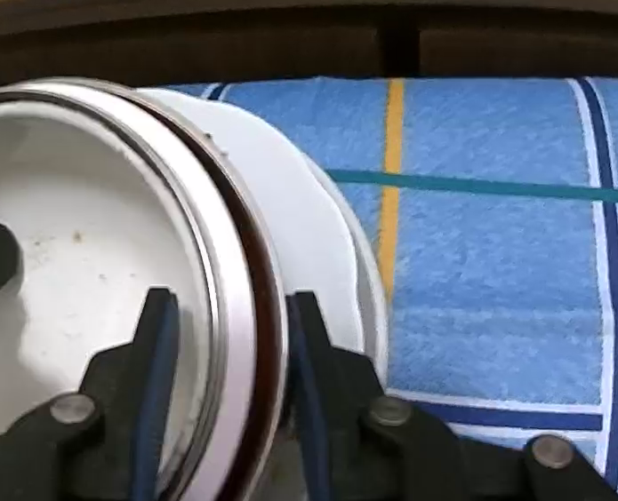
Query: Between point [577, 134] and point [21, 44], which is nearer the lens?
Result: point [577, 134]
Query: Which of these is closer to the viewer: point [348, 9] or point [601, 284]?
Result: point [601, 284]
Query: For this photo, is point [443, 3] or point [551, 226] closer to the camera?
Result: point [551, 226]
